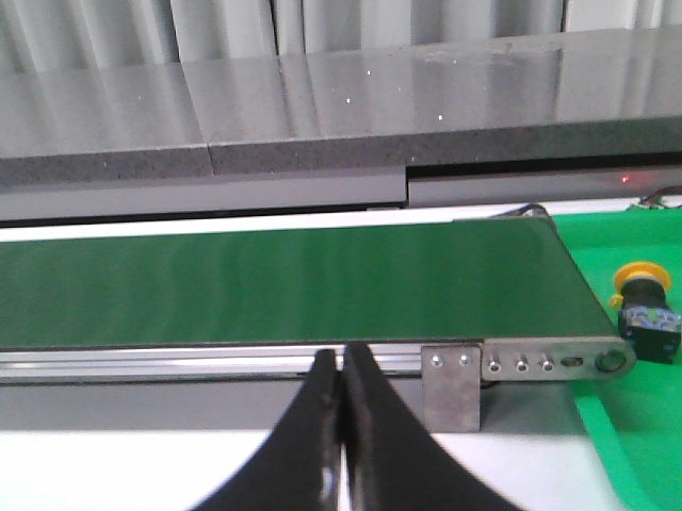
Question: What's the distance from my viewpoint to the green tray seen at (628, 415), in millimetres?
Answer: 303 mm

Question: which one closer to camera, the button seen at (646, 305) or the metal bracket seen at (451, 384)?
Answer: The metal bracket

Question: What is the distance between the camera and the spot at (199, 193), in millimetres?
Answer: 589 mm

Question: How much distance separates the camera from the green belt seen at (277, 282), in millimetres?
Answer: 358 mm

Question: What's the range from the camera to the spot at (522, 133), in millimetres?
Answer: 512 mm

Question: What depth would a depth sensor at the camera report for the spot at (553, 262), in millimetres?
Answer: 346 mm

